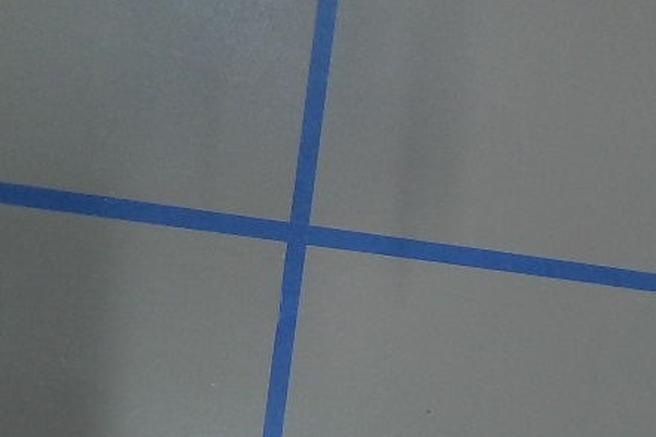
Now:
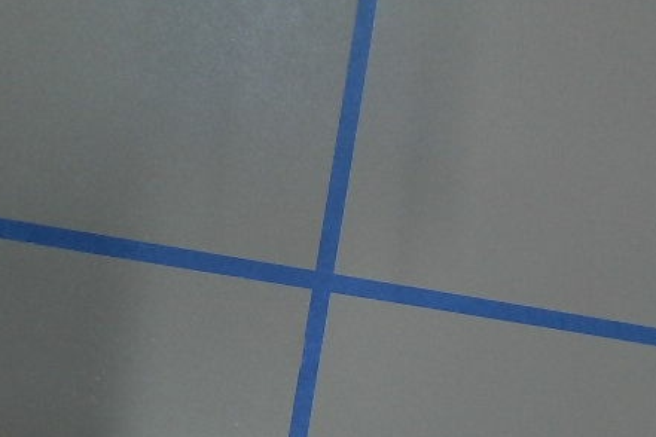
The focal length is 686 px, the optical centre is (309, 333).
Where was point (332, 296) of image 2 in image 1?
[308, 248]
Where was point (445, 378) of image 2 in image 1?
[429, 330]
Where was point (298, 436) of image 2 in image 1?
[278, 394]
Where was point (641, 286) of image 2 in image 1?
[632, 229]
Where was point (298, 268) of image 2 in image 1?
[272, 220]
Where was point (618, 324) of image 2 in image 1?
[608, 270]
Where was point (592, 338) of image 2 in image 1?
[581, 284]
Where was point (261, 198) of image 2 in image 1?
[230, 148]
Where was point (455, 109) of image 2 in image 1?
[432, 48]
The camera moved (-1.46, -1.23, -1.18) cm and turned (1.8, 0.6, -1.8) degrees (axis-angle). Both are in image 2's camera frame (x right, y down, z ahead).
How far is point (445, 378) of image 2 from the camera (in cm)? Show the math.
In image 1: (429, 330)
Lens distortion: small
Corrected for the turn = (429, 330) rotated by (-1.8, -0.6, 1.8) degrees = (421, 355)
Parallax in x = 421 − 445 = -24 px
Pixels from centre = 421 − 309 = 112 px
Depth = (focal length × move right − pixels from centre × move ahead) / parallax = (686 × (-1.46) − 112 × (-1.18)) / (-24) = (-1001.56 − (-132.16)) / (-24) = -869.4 / (-24) = 36.2 cm
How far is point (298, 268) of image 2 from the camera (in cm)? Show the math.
In image 1: (272, 220)
Lens distortion: small
Corrected for the turn = (272, 220) rotated by (-1.8, -0.6, 1.8) degrees = (268, 241)
Parallax in x = 268 − 298 = -30 px
Pixels from centre = 268 − 309 = -41 px
Depth = (focal length × move right − pixels from centre × move ahead) / parallax = (686 × (-1.46) − (-41) × (-1.18)) / (-30) = (-1001.56 − 48.38) / (-30) = -1049.94 / (-30) = 35.0 cm
